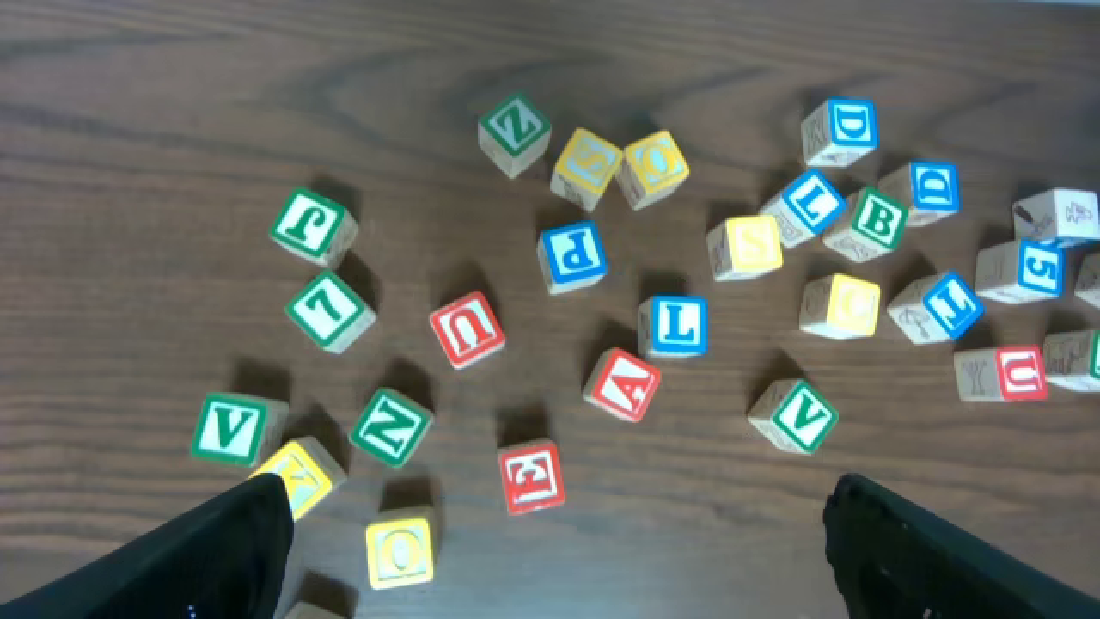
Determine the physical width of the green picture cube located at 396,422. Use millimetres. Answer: 30 millimetres
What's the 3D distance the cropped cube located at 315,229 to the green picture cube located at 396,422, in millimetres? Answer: 106 millimetres
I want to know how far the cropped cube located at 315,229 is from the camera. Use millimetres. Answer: 284 millimetres
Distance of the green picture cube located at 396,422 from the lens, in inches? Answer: 10.8 inches
